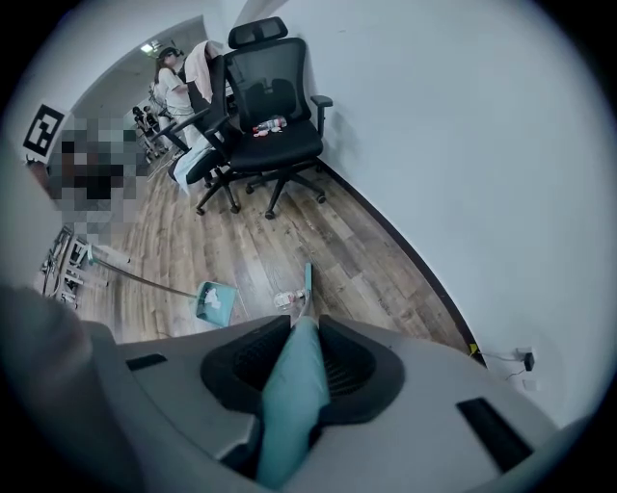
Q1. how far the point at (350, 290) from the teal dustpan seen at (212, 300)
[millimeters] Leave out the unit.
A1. 821

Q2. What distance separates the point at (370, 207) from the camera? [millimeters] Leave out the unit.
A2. 912

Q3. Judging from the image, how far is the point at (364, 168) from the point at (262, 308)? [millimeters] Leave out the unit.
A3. 999

